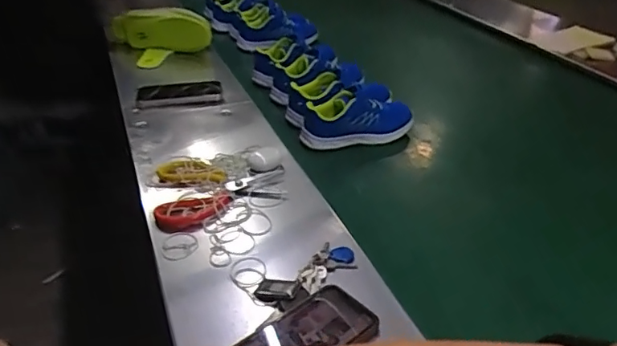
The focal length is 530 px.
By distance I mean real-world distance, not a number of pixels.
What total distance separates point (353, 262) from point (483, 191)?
0.377 m

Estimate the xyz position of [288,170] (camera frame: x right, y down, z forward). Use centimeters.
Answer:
(-3.1, -0.4, 82.6)

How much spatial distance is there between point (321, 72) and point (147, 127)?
1.147 ft

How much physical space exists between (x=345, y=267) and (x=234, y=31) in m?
0.948

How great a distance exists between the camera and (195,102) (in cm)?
101.4

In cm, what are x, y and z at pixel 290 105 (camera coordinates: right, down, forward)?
(-3.4, -12.9, 101.5)

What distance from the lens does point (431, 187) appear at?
91.8cm

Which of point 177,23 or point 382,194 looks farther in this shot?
point 177,23

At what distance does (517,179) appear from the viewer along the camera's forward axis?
907 millimetres

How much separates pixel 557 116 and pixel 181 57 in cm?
82.2

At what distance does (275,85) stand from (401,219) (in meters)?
0.388

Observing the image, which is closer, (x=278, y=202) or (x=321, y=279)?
(x=321, y=279)

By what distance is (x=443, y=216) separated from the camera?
0.890 m

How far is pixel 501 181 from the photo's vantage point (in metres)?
0.910

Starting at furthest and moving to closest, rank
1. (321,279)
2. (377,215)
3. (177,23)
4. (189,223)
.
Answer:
1. (177,23)
2. (377,215)
3. (189,223)
4. (321,279)

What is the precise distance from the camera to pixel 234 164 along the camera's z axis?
0.819 meters

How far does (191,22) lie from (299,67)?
271mm

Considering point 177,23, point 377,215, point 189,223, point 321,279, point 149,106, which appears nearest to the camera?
point 321,279

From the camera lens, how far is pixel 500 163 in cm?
94.1

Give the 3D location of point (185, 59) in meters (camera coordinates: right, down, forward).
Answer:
(-0.280, -0.261, 1.221)

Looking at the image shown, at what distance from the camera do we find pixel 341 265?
63.7 centimetres

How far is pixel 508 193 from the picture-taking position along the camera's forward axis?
893 mm

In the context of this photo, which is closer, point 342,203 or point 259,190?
point 259,190
